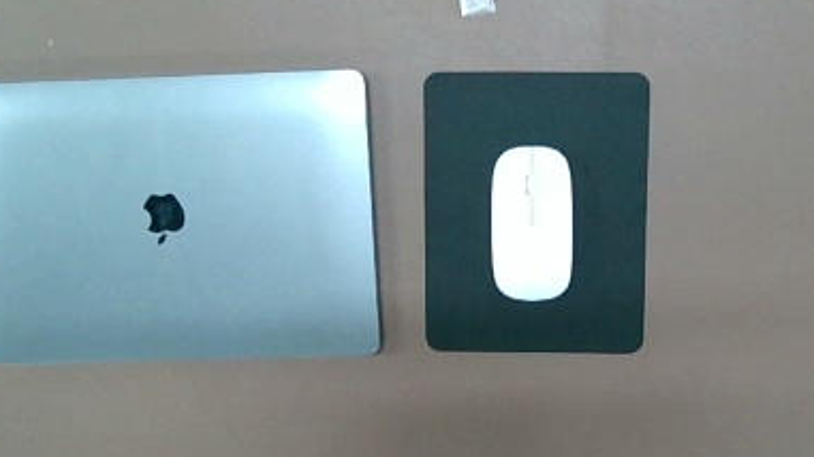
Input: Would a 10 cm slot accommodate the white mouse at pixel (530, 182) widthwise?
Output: Yes.
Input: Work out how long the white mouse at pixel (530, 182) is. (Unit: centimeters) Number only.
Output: 11.4
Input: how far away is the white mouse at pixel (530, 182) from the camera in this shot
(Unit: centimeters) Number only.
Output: 60.8
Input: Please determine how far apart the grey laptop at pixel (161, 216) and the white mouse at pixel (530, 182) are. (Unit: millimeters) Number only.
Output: 275
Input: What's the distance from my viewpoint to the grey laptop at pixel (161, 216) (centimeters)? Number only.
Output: 61.2
